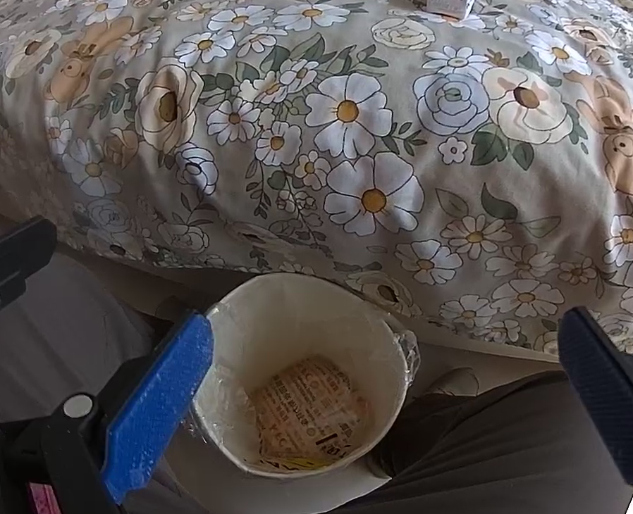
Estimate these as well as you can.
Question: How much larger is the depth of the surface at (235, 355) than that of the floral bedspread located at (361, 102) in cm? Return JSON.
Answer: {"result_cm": 25.8}

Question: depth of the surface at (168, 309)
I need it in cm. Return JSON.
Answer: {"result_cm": 81.3}

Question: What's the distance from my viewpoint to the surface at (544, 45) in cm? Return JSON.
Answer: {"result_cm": 37.6}

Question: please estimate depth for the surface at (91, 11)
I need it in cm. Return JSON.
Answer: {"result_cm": 49.2}

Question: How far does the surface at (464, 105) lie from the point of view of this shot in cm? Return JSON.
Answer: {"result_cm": 32.4}

